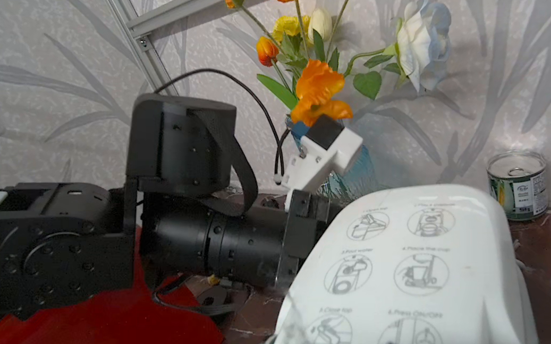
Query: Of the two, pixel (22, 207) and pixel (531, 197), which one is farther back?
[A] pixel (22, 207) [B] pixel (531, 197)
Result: [B]
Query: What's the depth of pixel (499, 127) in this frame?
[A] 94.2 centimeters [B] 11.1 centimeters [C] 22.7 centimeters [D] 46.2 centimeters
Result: [D]
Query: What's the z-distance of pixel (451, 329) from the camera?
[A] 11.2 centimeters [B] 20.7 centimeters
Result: [A]
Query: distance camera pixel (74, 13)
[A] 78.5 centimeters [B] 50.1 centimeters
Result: [A]
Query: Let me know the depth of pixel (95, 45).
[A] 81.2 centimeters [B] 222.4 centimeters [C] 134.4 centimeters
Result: [A]
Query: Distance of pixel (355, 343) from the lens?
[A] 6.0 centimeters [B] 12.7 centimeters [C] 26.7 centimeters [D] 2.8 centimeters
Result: [B]
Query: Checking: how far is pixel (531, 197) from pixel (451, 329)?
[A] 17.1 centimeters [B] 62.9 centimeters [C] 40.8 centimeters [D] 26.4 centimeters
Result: [C]
